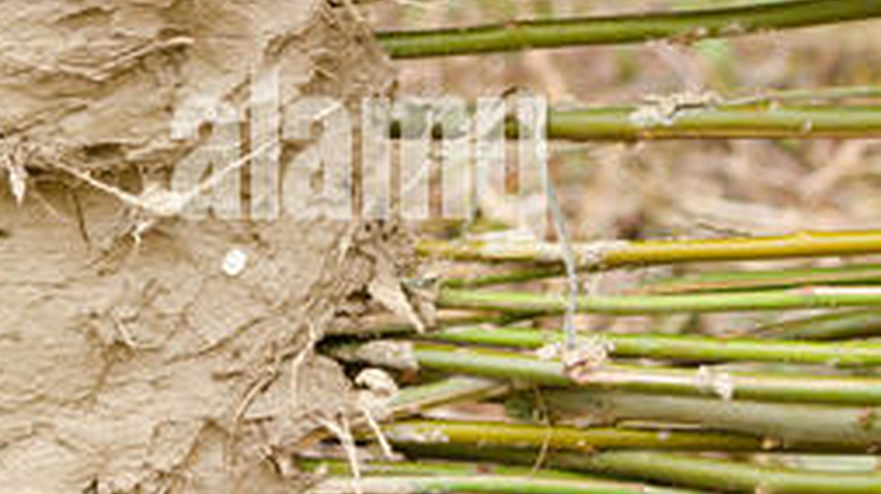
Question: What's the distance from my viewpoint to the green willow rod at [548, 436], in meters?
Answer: about 1.172 m

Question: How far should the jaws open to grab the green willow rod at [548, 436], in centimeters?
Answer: about 1.1 cm

